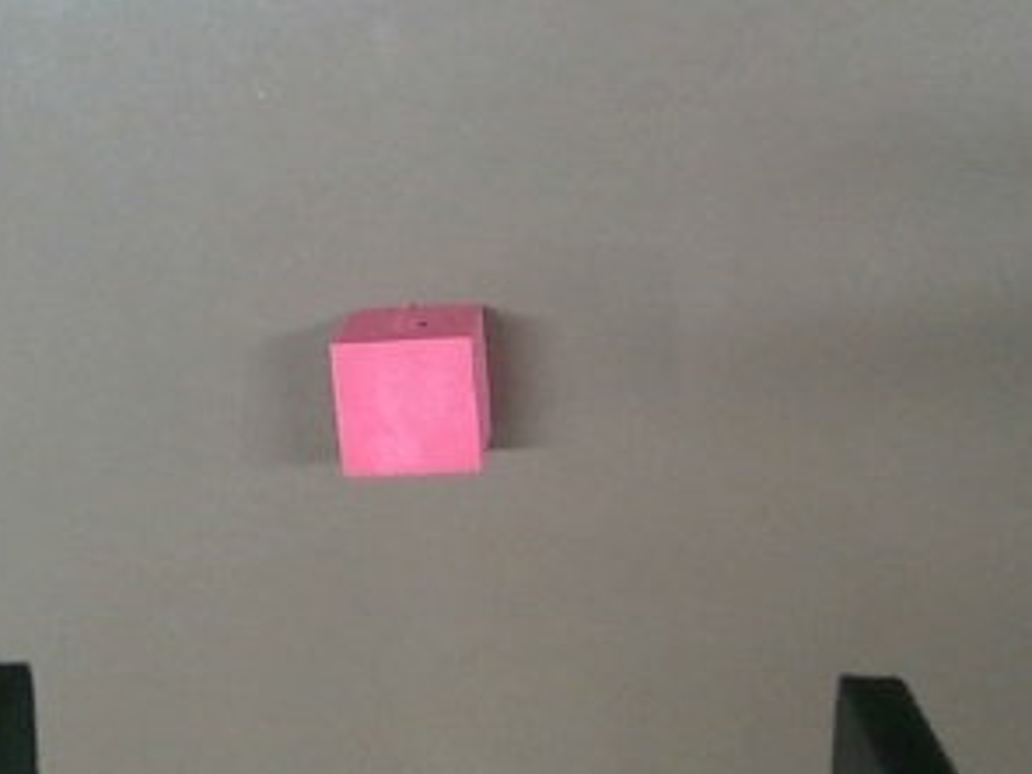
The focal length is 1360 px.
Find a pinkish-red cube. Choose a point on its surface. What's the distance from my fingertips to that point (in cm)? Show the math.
Where the fingertips would meet: at (436, 752), depth ≈ 16.4 cm
Pinkish-red cube: at (407, 362), depth ≈ 56.9 cm
Forward = object depth − fingertip depth = 56.9 − 16.4 = 40.5 cm
Right of the fingertips ≈ -3.8 cm
Down from the fingertips ≈ -1.1 cm
Total distance = √(forward² + right² + down²) = √(40.5² + (-3.8)² + (-1.1)²) = 40.7 cm
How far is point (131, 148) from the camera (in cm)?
61.7
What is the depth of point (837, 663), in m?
0.650
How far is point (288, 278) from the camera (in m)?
0.626
